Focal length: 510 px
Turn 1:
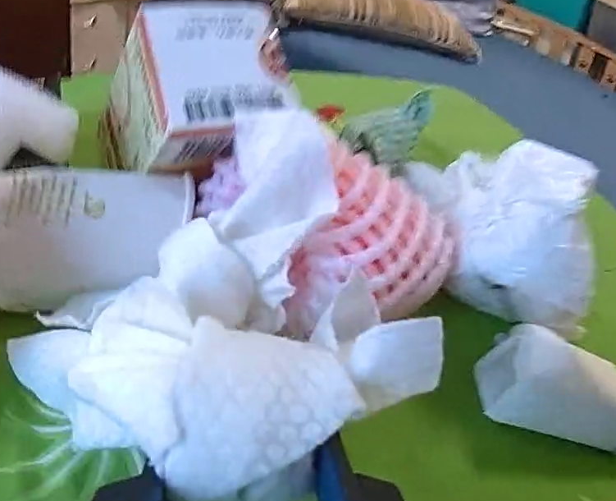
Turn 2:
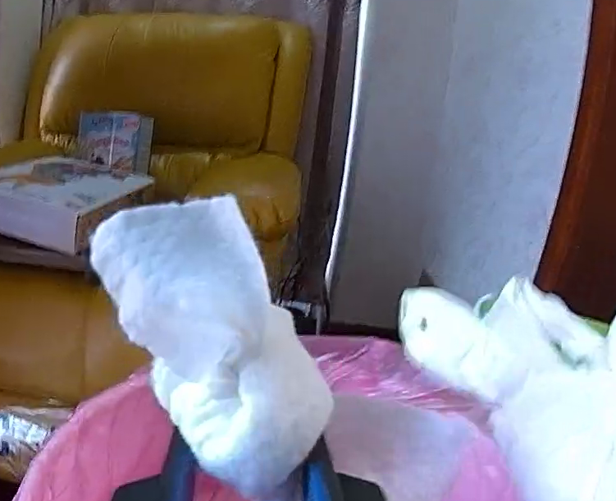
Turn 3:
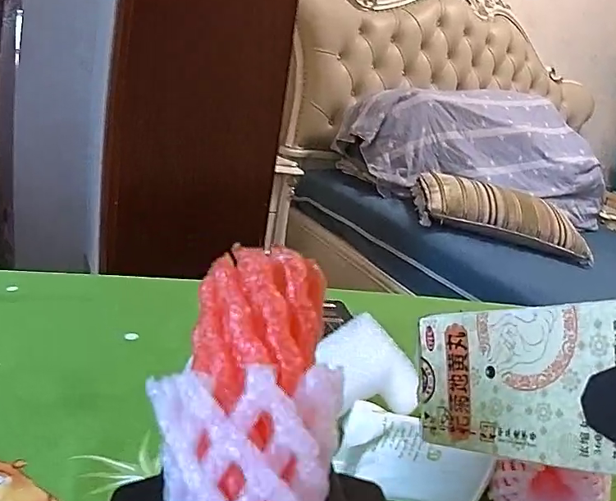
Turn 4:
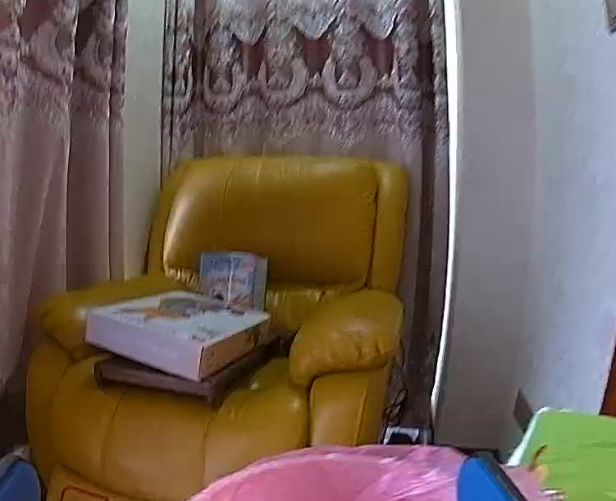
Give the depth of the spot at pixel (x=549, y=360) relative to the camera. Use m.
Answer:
1.242
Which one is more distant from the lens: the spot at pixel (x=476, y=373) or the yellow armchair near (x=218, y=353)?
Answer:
spot at pixel (x=476, y=373)
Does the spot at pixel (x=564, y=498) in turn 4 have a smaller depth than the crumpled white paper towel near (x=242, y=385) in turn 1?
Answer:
No
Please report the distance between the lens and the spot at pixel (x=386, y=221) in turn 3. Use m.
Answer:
1.537
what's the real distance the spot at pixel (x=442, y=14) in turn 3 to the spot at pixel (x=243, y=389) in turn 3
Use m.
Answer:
2.415
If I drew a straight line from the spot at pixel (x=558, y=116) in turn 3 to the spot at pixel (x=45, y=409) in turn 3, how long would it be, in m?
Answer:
2.324
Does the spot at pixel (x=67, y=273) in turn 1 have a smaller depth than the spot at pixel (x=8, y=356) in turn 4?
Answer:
Yes
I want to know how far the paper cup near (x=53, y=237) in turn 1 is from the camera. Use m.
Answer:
0.154
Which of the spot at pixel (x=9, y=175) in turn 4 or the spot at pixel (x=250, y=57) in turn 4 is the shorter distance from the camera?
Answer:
spot at pixel (x=9, y=175) in turn 4
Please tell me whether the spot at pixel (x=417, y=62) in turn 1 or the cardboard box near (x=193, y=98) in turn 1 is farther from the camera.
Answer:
spot at pixel (x=417, y=62) in turn 1
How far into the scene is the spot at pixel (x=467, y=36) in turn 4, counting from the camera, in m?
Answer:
1.503
